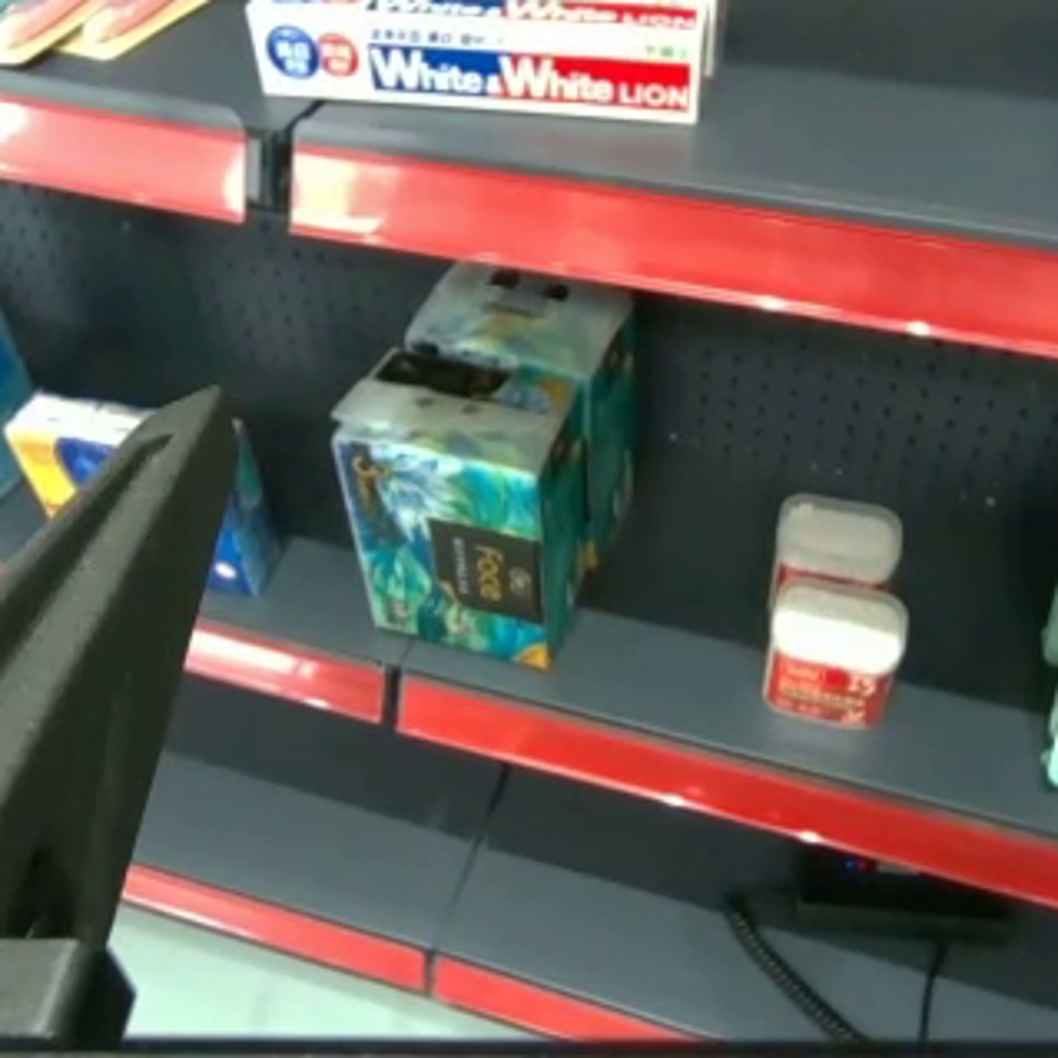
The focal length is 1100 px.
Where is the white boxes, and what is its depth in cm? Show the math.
Pixel: (482, 31)
Edge pixels: (251, 34), (701, 64)
Span in the image = sqrt((701 - 251)^2 + (64 - 34)^2) = 451 px
Real span: about 20.3 cm
Distance = focal length * real span / span in the image = 1100 * 20.3 / 451 = 49.5 cm
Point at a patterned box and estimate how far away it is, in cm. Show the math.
Pixel: (482, 462)
Edge pixels: (349, 509), (582, 509)
Span in the image = 582 - 349 = 233 px
Real span: about 14.4 cm
Distance = focal length * real span / span in the image = 1100 * 14.4 / 233 = 68.0 cm
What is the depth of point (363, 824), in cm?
99.4
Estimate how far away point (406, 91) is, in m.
0.500
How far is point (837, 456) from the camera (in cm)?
85.4
